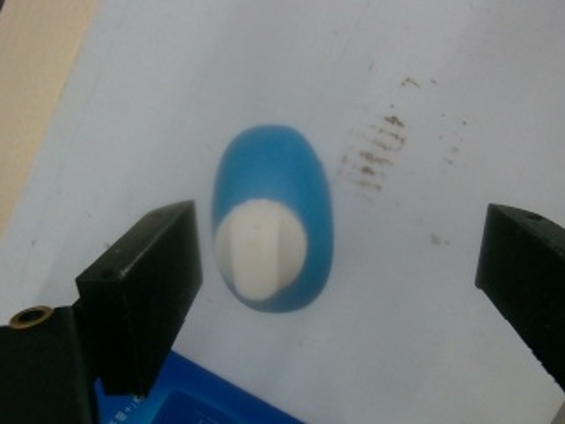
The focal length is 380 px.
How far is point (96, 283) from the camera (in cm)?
6.7
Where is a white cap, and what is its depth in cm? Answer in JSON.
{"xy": [262, 237], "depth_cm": 13.0}
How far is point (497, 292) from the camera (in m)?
0.097
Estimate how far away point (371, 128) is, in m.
0.313
